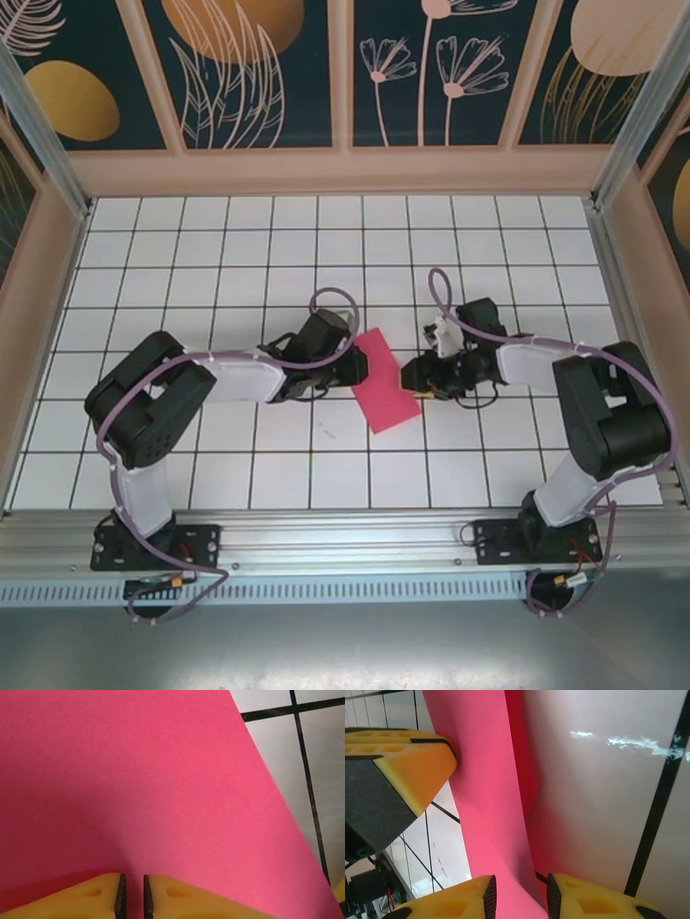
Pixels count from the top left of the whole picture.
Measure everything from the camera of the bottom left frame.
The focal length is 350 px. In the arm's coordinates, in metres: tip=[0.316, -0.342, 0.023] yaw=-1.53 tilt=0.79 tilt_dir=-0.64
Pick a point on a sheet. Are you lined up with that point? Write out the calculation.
Sheet: pixel (88, 752)
Spot straight below the gripper: (132, 888)
Error right in the picture: about -0.015 m
Error up in the picture: about 0.037 m
Picture right, in the arm's axes = (cos(yaw), sin(yaw)) = (cos(-1.53), sin(-1.53)) = (0.041, -0.999)
Picture up, in the arm's axes = (-sin(yaw), cos(yaw)) = (0.999, 0.041)
Move = error right * picture right + error up * picture up = -0.015 * (0.041, -0.999) + 0.037 * (0.999, 0.041) = (0.036, 0.017) m
Goal = tip + move = (0.316, -0.342) + (0.036, 0.017) = (0.352, -0.325) m
Distance to move = sqrt(0.036^2 + 0.017^2) = 0.040 m
Lined up (within 0.02 m)? 0.040 >= 0.02, so no
